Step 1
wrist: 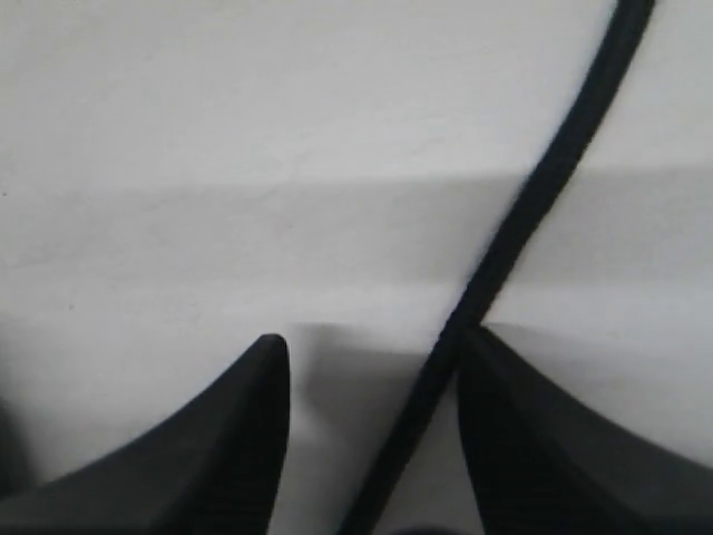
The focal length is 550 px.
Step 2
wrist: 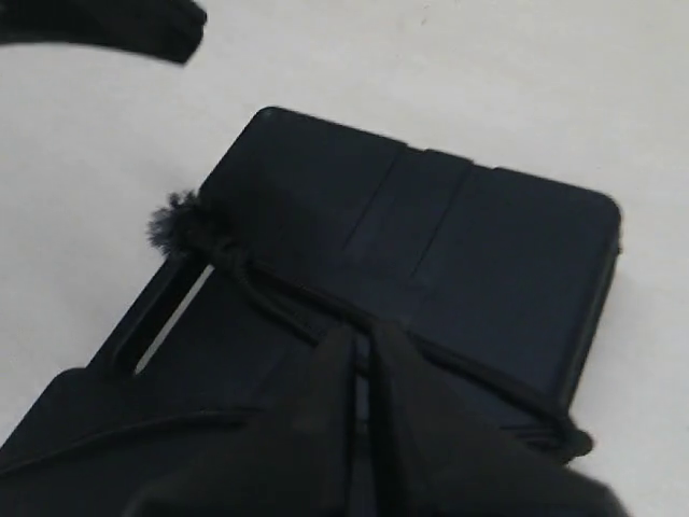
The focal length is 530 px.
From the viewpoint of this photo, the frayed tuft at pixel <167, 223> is 0.282 m away.
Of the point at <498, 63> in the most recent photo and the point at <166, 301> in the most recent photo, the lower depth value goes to the point at <166, 301> in the most recent photo.
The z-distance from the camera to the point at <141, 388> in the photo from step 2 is 0.249 m.
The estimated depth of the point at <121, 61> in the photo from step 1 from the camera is 0.141 m.
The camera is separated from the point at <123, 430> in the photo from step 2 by 0.232 m.
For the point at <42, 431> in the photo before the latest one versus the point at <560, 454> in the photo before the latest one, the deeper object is the point at <42, 431> in the photo before the latest one.
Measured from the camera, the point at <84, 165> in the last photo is 0.440 m away.
